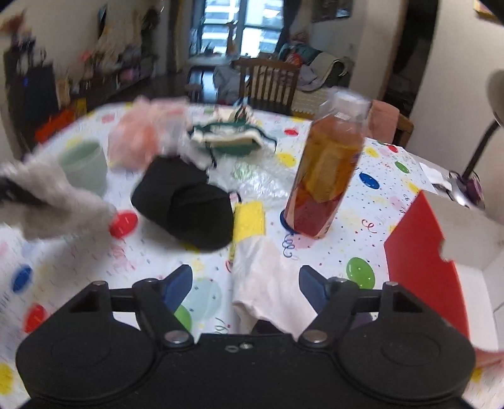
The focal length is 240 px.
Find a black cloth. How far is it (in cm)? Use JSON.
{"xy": [189, 208], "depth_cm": 24.9}
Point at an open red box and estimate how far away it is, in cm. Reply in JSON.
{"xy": [422, 267], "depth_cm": 19.7}
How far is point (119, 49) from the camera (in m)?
2.424
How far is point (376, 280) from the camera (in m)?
0.257
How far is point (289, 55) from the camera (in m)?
2.977
